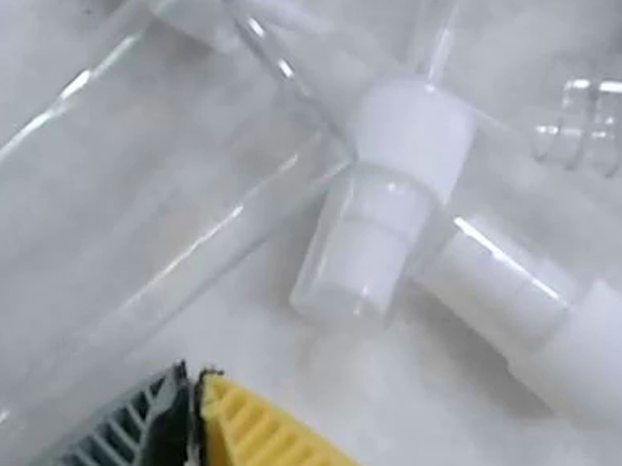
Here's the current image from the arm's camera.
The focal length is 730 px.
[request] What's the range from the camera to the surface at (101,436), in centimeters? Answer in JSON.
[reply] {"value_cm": 10.6}
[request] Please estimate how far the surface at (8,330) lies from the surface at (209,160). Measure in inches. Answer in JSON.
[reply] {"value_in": 2.1}
